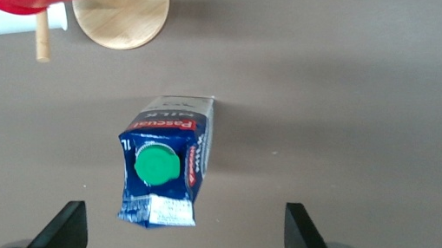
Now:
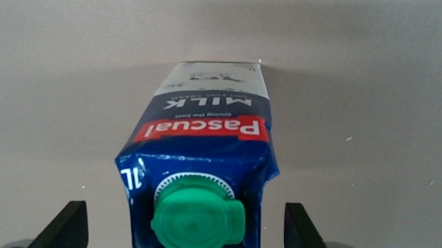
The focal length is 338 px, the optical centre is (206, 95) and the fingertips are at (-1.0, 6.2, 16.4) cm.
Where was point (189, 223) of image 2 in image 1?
[152, 166]
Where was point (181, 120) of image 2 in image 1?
[153, 121]
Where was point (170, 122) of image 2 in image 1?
[147, 121]
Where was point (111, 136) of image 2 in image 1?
[108, 147]
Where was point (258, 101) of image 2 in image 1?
[197, 115]
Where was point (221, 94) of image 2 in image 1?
[178, 111]
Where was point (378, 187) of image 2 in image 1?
[296, 189]
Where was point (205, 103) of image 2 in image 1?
[167, 115]
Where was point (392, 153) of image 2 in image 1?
[305, 163]
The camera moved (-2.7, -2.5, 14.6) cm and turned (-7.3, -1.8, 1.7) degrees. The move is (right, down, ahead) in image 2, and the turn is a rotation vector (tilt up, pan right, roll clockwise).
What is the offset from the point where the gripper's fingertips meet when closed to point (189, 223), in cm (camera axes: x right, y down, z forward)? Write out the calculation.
Same point in image 1: (152, 166)
Lens distortion: small
Corrected for the turn = (152, 166) rotated by (7.3, 1.8, -1.7) degrees = (165, 123)
Disparity in y = 123 - 223 = -100 px
Pixels from centre = 123 - 95 = 28 px
Depth = (focal length · move down - pixels from centre · move ahead) / disparity = (338 · (-2.5) - 28 · 14.6) / (-100) = (-845 - 408.8) / (-100) = -1253.8 / (-100) = 12.5 cm
Right of the camera = (x - centre x) · depth / focal length = (189 - 206) · 12.5 / 338 = -0.6 cm
Down from the camera = (y - centre y) · depth / focal length = (223 - 95) · 12.5 / 338 = 4.7 cm
Offset = (right, down, depth) - fingertips = (-0.6, 4.7, 12.5) - (-1.0, 6.2, 16.4) = (0.4, -1.5, -3.9) cm
Would closing now pinch that exact spot? maybe
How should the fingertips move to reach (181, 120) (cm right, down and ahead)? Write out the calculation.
Same point in image 1: (153, 121)
Lens distortion: small
Corrected for the turn = (153, 121) rotated by (7.3, 1.8, -1.7) degrees = (164, 79)
Disparity in y = 79 - 120 = -41 px
Pixels from centre = 79 - 95 = -16 px
Depth = (focal length · move down - pixels from centre · move ahead) / disparity = (338 · (-2.5) - (-16) · 14.6) / (-41) = (-845 - (-233.6)) / (-41) = -611.4 / (-41) = 14.9 cm
Right of the camera = (x - centre x) · depth / focal length = (181 - 206) · 14.9 / 338 = -1.1 cm
Down from the camera = (y - centre y) · depth / focal length = (120 - 95) · 14.9 / 338 = 1.1 cm
Offset = (right, down, depth) - fingertips = (-1.1, 1.1, 14.9) - (-1.0, 6.2, 16.4) = (-0.1, -5.1, -1.5) cm
Would closing now pinch that exact spot? no
